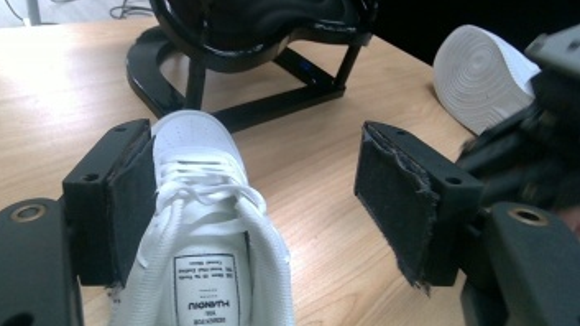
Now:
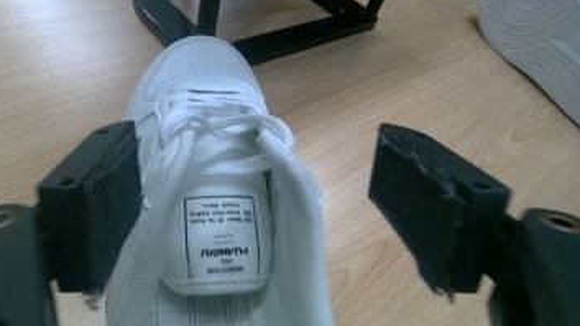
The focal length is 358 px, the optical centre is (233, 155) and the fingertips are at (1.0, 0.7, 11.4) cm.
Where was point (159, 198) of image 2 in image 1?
[154, 259]
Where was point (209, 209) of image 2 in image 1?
[195, 267]
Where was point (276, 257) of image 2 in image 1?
[254, 309]
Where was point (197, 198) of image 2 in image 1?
[185, 257]
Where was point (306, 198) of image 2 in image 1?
[275, 256]
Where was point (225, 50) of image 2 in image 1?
[210, 122]
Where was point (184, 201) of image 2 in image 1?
[174, 260]
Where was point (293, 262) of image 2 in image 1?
[267, 312]
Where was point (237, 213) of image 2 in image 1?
[219, 269]
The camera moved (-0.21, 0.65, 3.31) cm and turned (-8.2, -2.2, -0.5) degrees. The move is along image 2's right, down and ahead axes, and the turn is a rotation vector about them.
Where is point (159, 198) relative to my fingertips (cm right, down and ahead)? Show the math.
Match in image 1: (154, 259)
Lens distortion: small, but there's too little parallax to triangulate reliably
Depth ≈ 11.5 cm
Right of the camera = (x − centre x) × depth ÷ focal length = (159 − 233) × 11.5 ÷ 358 = -2.4 cm
Down from the camera = (y − centre y) × depth ÷ focal length = (198 − 155) × 11.5 ÷ 358 = 1.4 cm
From the fingertips = (right, down, depth) − fingertips = (-2.4, 1.4, 11.5) − (1.0, 0.7, 11.4) = (-3.4, 0.7, 0.1) cm
Between the fingers? maybe
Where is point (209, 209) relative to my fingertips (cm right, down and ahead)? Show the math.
Match in image 1: (195, 267)
Lens distortion: small
With the camera's turn undone = (195, 267) rotated by (8.2, 2.2, 0.5) degrees = (209, 212)
Shift in y = 212 − 209 = 3 px, too small to triangulate
Depth ≈ 16.8 cm
Right of the camera = (x − centre x) × depth ÷ focal length = (209 − 233) × 16.8 ÷ 358 = -1.1 cm
Down from the camera = (y − centre y) × depth ÷ focal length = (209 − 155) × 16.8 ÷ 358 = 2.5 cm
From the fingertips = (right, down, depth) − fingertips = (-1.1, 2.5, 16.8) − (1.0, 0.7, 11.4) = (-2.1, 1.8, 5.4) cm
Between the fingers? no
